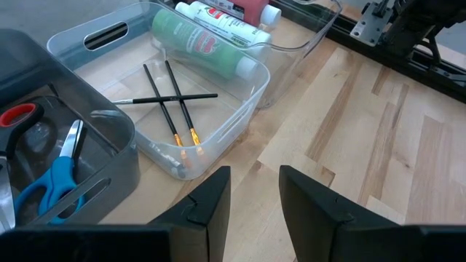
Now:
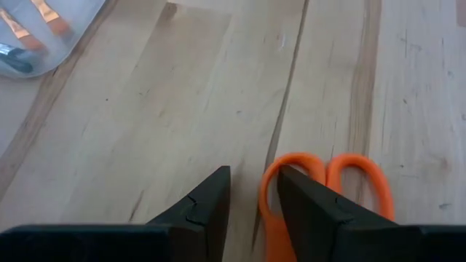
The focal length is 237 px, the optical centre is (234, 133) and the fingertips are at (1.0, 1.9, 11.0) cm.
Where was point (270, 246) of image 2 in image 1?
out of view
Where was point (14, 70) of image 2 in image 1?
[177, 174]
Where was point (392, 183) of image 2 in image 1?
out of view
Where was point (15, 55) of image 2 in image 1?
[180, 167]
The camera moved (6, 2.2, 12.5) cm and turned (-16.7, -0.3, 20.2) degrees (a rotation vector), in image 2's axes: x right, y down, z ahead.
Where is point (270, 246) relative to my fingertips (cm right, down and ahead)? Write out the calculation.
Same point in image 1: out of view, so can't triangulate
Depth ≈ 9.3 cm
Right of the camera = (x − centre x) × depth / focal length = (270 − 234) × 9.3 / 237 = 1.4 cm
Down from the camera = (y − centre y) × depth / focal length = (246 − 133) × 9.3 / 237 = 4.4 cm
From the fingertips = (right, down, depth) − fingertips = (1.4, 4.4, 9.3) − (1.0, 1.9, 11.0) = (0.4, 2.5, -1.7) cm
Between the fingers? no
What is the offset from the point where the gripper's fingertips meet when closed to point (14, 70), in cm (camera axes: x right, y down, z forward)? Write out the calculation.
Same point in image 1: (177, 174)
Lens distortion: small
With the camera's turn undone = (177, 174) rotated by (16.7, 0.3, -20.2) degrees = (185, 122)
Disparity in x = 185 − 14 = 171 px
Pixels from centre = 185 − 234 = -49 px
Depth = (focal length × move right − pixels from centre × move ahead) / disparity = (237 × 6 − (-49) × 12.5) / 171 = (1422 − (-612.5)) / 171 = 2034.5 / 171 = 11.9 cm
Right of the camera ≈ -11.2 cm
Down from the camera ≈ -3.2 cm
From the fingertips = (right, down, depth) − fingertips = (-11.2, -3.2, 11.9) − (1.0, 1.9, 11.0) = (-12.2, -5.1, 0.9) cm
Between the fingers? no
